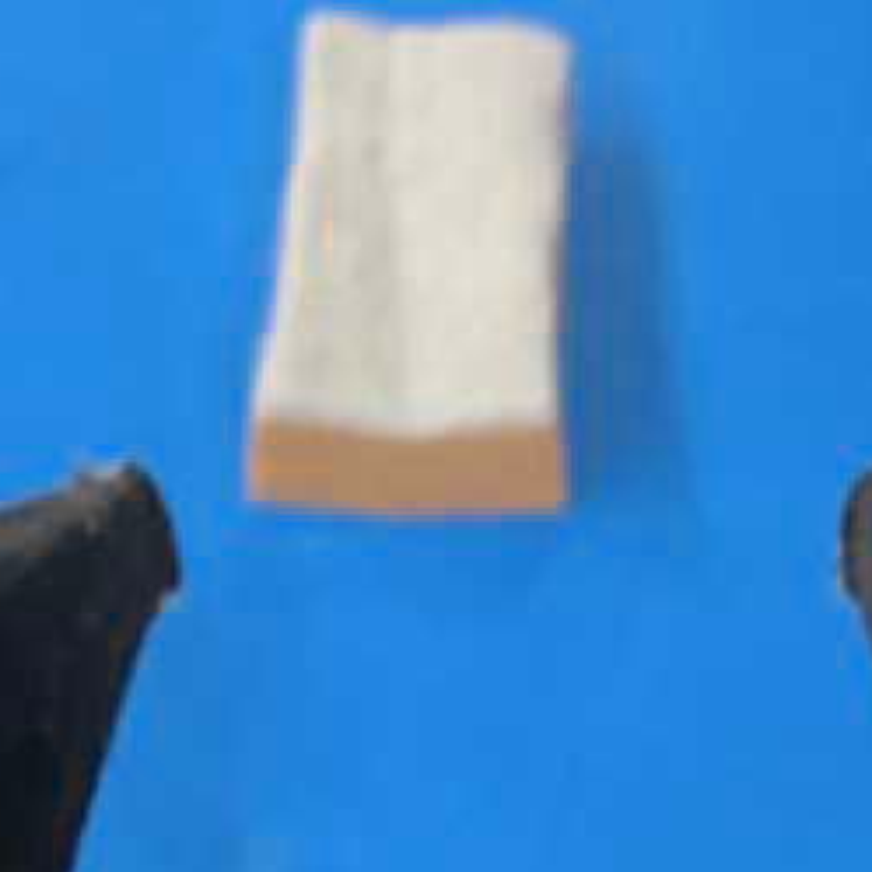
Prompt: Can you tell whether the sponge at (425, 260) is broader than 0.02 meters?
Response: yes

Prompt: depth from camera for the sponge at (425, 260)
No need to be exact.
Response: That's 43 centimeters.

